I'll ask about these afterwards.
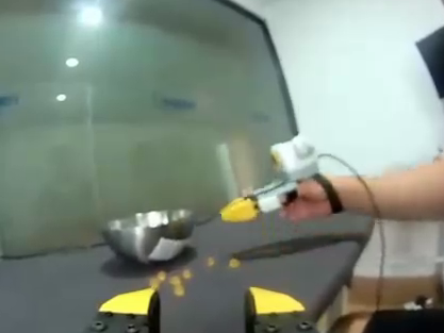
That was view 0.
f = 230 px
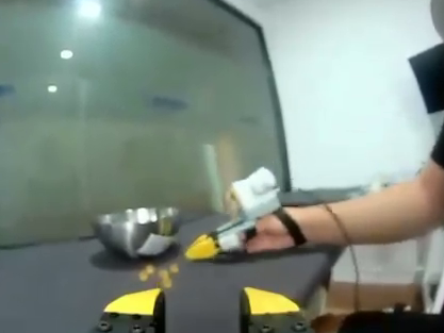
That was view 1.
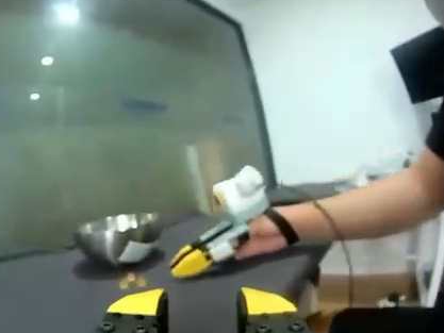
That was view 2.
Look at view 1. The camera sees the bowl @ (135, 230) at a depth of 14 inches.
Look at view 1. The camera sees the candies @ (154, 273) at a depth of 13 inches.
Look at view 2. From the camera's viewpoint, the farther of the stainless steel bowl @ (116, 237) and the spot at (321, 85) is the spot at (321, 85).
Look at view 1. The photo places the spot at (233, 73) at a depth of 55 inches.
